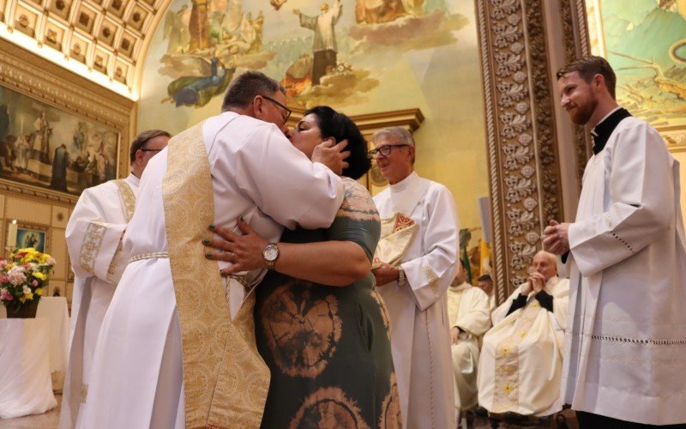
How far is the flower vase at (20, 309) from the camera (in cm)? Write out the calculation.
Edge pixels: (5, 311), (37, 308)
Real size: about 35.0 cm
Apparent size = sqrt((37 - 5)^2 + (311 - 308)^2) = 32 px
Focal length: about 600 px
Distance = focal length * real size / apparent size = 600 * 35.0 / 32 = 656.2 cm
